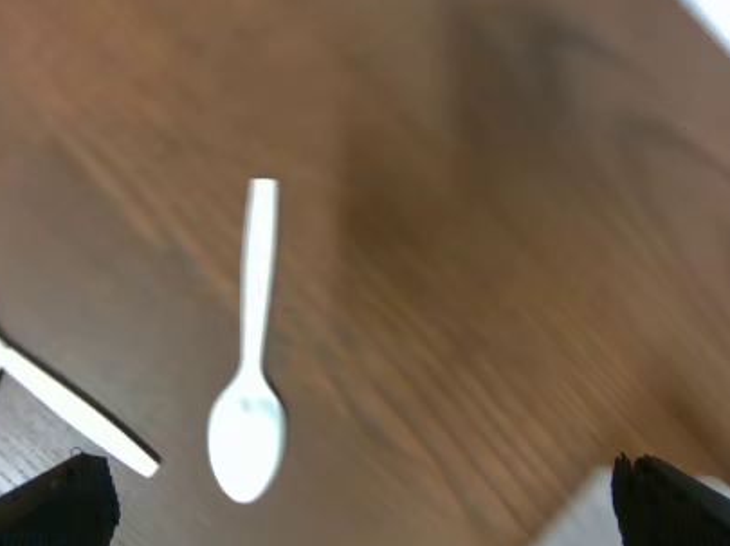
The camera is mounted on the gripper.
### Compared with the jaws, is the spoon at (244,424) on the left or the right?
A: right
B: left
B

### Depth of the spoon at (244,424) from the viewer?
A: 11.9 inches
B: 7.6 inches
A

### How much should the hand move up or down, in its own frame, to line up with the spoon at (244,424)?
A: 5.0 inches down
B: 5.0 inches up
A

